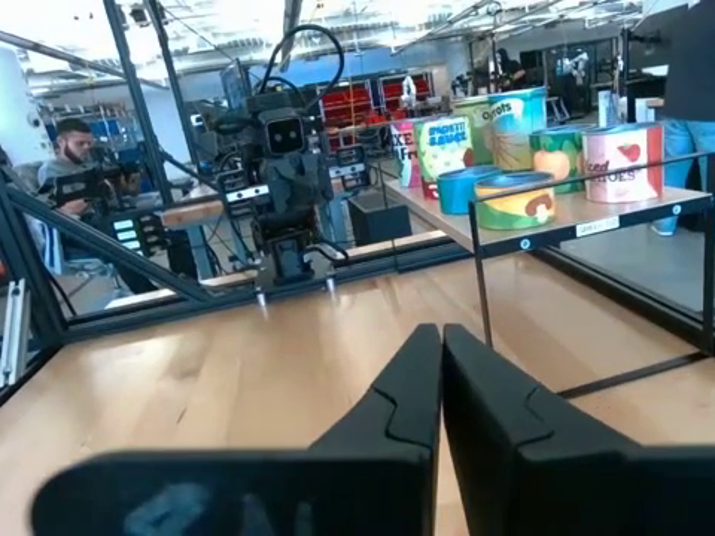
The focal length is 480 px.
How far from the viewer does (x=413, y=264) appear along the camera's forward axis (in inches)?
31.12

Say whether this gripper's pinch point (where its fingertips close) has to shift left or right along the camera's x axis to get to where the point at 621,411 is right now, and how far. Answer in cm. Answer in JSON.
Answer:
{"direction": "right", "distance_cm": 18.7}

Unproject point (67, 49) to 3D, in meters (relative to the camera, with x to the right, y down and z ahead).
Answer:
(-1.911, -1.447, 3.293)

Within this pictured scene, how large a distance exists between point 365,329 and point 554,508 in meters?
0.540

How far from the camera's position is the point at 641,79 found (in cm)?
282.7

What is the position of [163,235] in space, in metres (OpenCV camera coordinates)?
(-0.844, -0.140, 2.160)

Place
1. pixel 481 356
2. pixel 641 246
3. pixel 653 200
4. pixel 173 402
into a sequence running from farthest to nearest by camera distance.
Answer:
pixel 641 246 → pixel 173 402 → pixel 653 200 → pixel 481 356

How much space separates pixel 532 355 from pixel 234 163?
16.80 inches

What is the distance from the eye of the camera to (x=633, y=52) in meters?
2.815

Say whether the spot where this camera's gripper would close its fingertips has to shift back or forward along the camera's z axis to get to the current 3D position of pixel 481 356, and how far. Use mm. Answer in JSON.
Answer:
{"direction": "back", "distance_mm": 23}

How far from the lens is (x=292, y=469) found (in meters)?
0.033

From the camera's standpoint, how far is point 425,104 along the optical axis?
3.720 metres

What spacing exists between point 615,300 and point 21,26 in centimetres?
395.2

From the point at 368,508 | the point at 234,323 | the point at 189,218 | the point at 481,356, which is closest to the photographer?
the point at 368,508

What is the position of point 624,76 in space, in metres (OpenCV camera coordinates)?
(1.728, -1.238, 2.920)

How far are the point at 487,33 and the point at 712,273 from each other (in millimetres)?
3803

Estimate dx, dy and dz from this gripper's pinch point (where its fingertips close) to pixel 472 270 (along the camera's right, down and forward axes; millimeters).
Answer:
(157, -14, 609)

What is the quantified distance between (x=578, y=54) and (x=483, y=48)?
78.5 centimetres

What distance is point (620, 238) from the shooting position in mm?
3331

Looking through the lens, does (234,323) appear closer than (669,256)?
Yes

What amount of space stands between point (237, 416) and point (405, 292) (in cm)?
30.6

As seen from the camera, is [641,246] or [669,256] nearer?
[669,256]

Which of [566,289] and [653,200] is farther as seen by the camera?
[566,289]

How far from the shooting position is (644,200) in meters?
0.367

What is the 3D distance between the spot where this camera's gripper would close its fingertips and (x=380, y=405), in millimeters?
45

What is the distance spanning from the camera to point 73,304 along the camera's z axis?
88.5 centimetres

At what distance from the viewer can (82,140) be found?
7.634 ft
